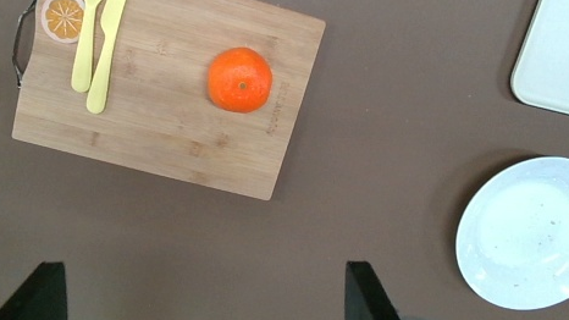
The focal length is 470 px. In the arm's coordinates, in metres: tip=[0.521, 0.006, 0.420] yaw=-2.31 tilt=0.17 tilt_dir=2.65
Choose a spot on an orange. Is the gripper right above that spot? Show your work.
Orange: at (239, 72)
Where the gripper would land: (213, 65)
Offset right in the picture ≈ 0.028 m
Offset up in the picture ≈ -0.004 m
Picture right, in the arm's axes = (cos(yaw), sin(yaw)) = (cos(-2.31), sin(-2.31)) = (-0.674, -0.739)
Picture up, in the arm's axes = (-sin(yaw), cos(yaw)) = (0.739, -0.674)
Move = offset right × picture right + offset up × picture up = 0.028 × (-0.674, -0.739) + (-0.004) × (0.739, -0.674) = (-0.022, -0.018) m
Target = tip + move = (0.521, 0.006) + (-0.022, -0.018) = (0.499, -0.012) m
Distance to move = √((-0.022)² + (-0.018)²) = 0.028 m
Lined up (within 0.02 m)? 0.028 ≥ 0.02, so no
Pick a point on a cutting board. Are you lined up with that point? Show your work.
Cutting board: at (161, 127)
Where the gripper would land: (213, 65)
Offset right in the picture ≈ -0.066 m
Offset up in the picture ≈ -0.083 m
Picture right, in the arm's axes = (cos(yaw), sin(yaw)) = (cos(-2.31), sin(-2.31)) = (-0.674, -0.739)
Picture up, in the arm's axes = (-sin(yaw), cos(yaw)) = (0.739, -0.674)
Move = offset right × picture right + offset up × picture up = -0.066 × (-0.674, -0.739) + (-0.083) × (0.739, -0.674) = (-0.017, 0.105) m
Target = tip + move = (0.521, 0.006) + (-0.017, 0.105) = (0.504, 0.111) m
Distance to move = √((-0.017)² + 0.105²) = 0.106 m
Lined up (within 0.02 m)? 0.106 ≥ 0.02, so no
